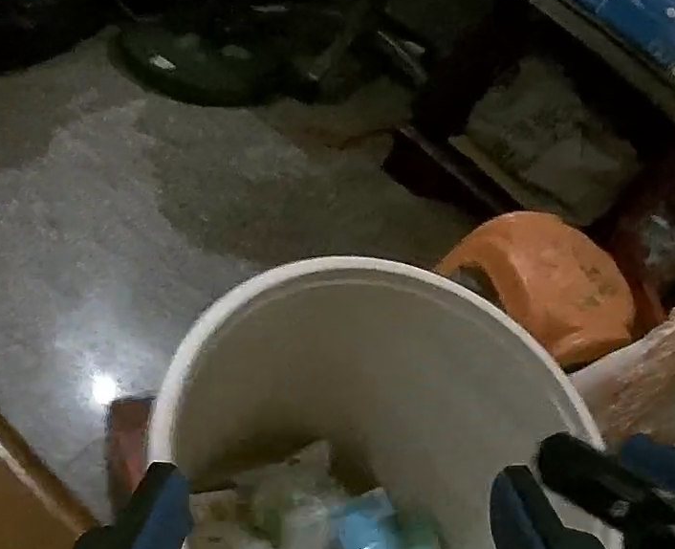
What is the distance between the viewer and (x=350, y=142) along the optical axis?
1.087 meters

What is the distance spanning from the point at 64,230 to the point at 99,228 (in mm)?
50

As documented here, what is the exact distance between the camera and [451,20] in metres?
1.195

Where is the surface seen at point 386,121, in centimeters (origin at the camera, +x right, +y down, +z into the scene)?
(10.0, -31.5, 118.3)

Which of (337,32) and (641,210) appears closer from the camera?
(641,210)

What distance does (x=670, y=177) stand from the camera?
0.867 m

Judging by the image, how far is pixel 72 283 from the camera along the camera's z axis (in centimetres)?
69.6

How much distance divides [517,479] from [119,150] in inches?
34.80

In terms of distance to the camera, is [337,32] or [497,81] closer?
[497,81]

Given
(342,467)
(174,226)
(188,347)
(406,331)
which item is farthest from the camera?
(174,226)

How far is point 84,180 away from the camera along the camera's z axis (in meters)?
0.809

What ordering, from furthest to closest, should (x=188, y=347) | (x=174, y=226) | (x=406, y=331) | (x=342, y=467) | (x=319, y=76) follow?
1. (x=319, y=76)
2. (x=174, y=226)
3. (x=342, y=467)
4. (x=406, y=331)
5. (x=188, y=347)

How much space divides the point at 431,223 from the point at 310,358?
0.673 metres

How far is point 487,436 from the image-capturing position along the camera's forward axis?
398 millimetres

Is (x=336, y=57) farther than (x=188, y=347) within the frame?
Yes

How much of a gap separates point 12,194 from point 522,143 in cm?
77.7

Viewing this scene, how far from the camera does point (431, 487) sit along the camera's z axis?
1.471ft

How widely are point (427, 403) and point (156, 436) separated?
0.240 metres

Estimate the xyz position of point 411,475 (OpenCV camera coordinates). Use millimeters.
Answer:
(61, 165, 462)

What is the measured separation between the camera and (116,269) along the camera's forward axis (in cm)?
73.5

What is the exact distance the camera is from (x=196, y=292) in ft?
2.484

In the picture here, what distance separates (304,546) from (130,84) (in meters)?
0.883

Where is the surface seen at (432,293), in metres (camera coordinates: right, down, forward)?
(0.060, 0.011, 0.368)
